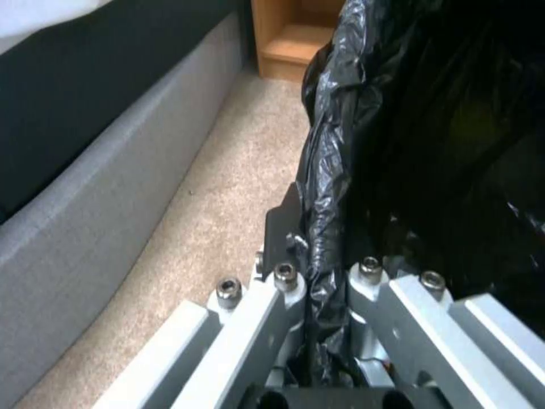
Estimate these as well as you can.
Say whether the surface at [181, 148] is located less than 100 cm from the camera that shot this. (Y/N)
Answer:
Y
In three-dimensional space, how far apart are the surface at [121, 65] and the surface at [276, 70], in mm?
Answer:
In the real scene, the surface at [121, 65] and the surface at [276, 70] are separated by 517 mm, point to point.
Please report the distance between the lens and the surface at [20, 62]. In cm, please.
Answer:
Measured from the camera, the surface at [20, 62] is 33.0 cm away.
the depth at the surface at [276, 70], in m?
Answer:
From the lens, the surface at [276, 70] is about 0.876 m away.
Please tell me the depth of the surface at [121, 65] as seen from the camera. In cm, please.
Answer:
The z-distance from the camera to the surface at [121, 65] is 45.4 cm.
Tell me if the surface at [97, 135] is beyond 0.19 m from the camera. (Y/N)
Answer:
Y
